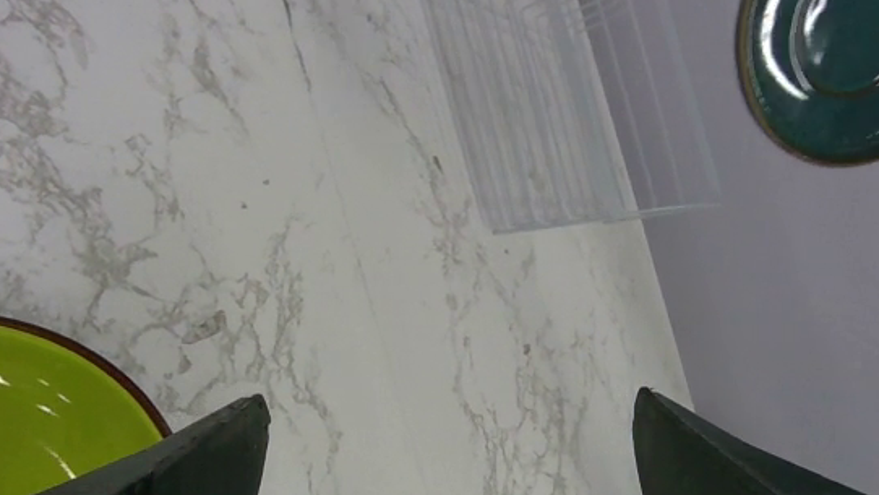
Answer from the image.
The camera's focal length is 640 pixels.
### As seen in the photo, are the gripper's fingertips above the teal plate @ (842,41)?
no

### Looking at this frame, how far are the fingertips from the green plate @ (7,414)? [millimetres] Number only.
169

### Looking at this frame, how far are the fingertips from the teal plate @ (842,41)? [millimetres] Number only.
311

